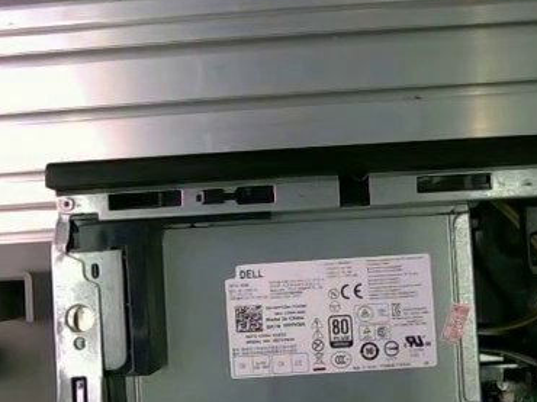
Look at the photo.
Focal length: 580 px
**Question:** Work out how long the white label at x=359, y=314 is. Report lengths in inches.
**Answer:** 3

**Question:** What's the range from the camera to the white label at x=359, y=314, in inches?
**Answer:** 8

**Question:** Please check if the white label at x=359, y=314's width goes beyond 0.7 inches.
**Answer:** yes

